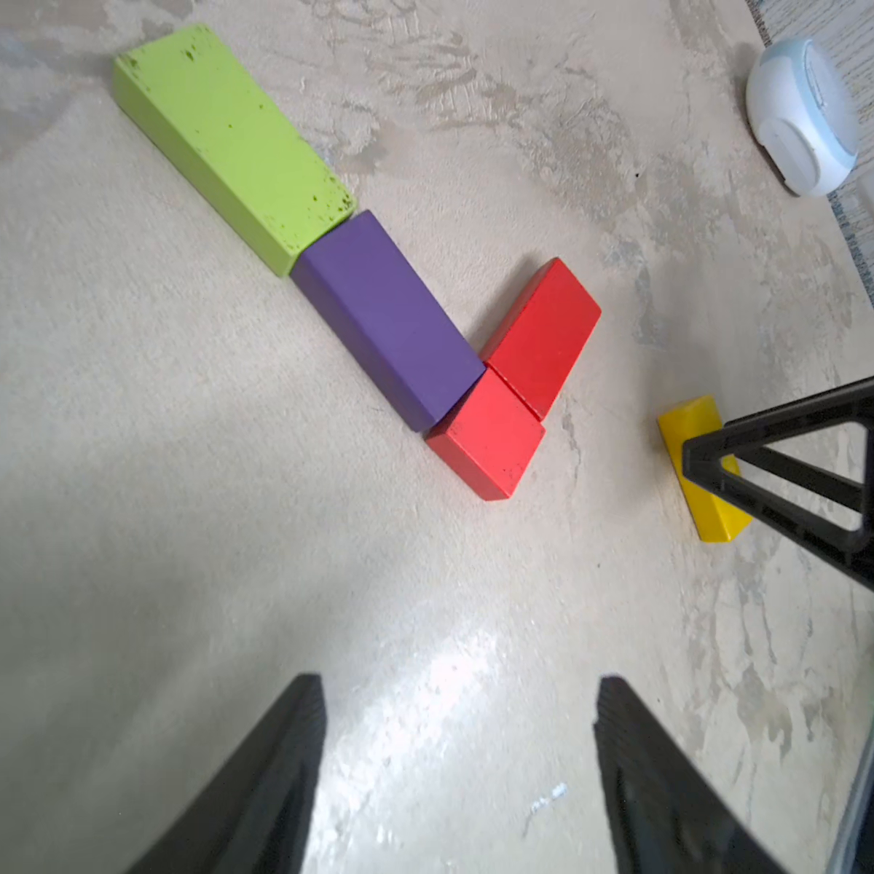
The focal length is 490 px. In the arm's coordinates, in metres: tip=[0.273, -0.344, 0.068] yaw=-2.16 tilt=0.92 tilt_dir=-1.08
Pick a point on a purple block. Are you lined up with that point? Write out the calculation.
Purple block: pixel (355, 277)
Where the gripper would land if it went straight down: (371, 668)
Error right in the image ≈ -0.018 m
Error up in the image ≈ 0.102 m
Image right, in the arm's axes = (cos(yaw), sin(yaw)) = (cos(-2.16), sin(-2.16)) = (-0.556, -0.831)
Image up, in the arm's axes = (-sin(yaw), cos(yaw)) = (0.831, -0.556)
Move = error right * image right + error up * image up = -0.018 * (-0.556, -0.831) + 0.102 * (0.831, -0.556) = (0.095, -0.042) m
Goal = tip + move = (0.273, -0.344) + (0.095, -0.042) = (0.368, -0.386) m
Distance to move = sqrt(0.095^2 + (-0.042)^2) = 0.104 m
Lined up (within 0.02 m)? 0.104 >= 0.02, so no
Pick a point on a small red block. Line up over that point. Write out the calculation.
Small red block: pixel (486, 438)
Where the gripper would land if it went straight down: (371, 668)
Error right in the image ≈ 0.030 m
Error up in the image ≈ 0.063 m
Image right, in the arm's axes = (cos(yaw), sin(yaw)) = (cos(-2.16), sin(-2.16)) = (-0.556, -0.831)
Image up, in the arm's axes = (-sin(yaw), cos(yaw)) = (0.831, -0.556)
Move = error right * image right + error up * image up = 0.030 * (-0.556, -0.831) + 0.063 * (0.831, -0.556) = (0.036, -0.060) m
Goal = tip + move = (0.273, -0.344) + (0.036, -0.060) = (0.309, -0.404) m
Distance to move = sqrt(0.036^2 + (-0.060)^2) = 0.070 m
Lined up to begin with (within 0.02 m)? 0.070 >= 0.02, so no
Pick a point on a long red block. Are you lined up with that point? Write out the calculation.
Long red block: pixel (534, 347)
Where the gripper would land if it went straight down: (371, 668)
Error right in the image ≈ 0.051 m
Error up in the image ≈ 0.099 m
Image right, in the arm's axes = (cos(yaw), sin(yaw)) = (cos(-2.16), sin(-2.16)) = (-0.556, -0.831)
Image up, in the arm's axes = (-sin(yaw), cos(yaw)) = (0.831, -0.556)
Move = error right * image right + error up * image up = 0.051 * (-0.556, -0.831) + 0.099 * (0.831, -0.556) = (0.054, -0.097) m
Goal = tip + move = (0.273, -0.344) + (0.054, -0.097) = (0.327, -0.441) m
Distance to move = sqrt(0.054^2 + (-0.097)^2) = 0.111 m
Lined up (within 0.02 m)? 0.111 >= 0.02, so no
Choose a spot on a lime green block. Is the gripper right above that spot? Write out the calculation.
Lime green block: pixel (190, 95)
Where the gripper would land if it went straight down: (371, 668)
Error right in the image ≈ -0.067 m
Error up in the image ≈ 0.139 m
Image right, in the arm's axes = (cos(yaw), sin(yaw)) = (cos(-2.16), sin(-2.16)) = (-0.556, -0.831)
Image up, in the arm's axes = (-sin(yaw), cos(yaw)) = (0.831, -0.556)
Move = error right * image right + error up * image up = -0.067 * (-0.556, -0.831) + 0.139 * (0.831, -0.556) = (0.153, -0.022) m
Goal = tip + move = (0.273, -0.344) + (0.153, -0.022) = (0.426, -0.366) m
Distance to move = sqrt(0.153^2 + (-0.022)^2) = 0.155 m
Lined up (within 0.02 m)? 0.155 >= 0.02, so no
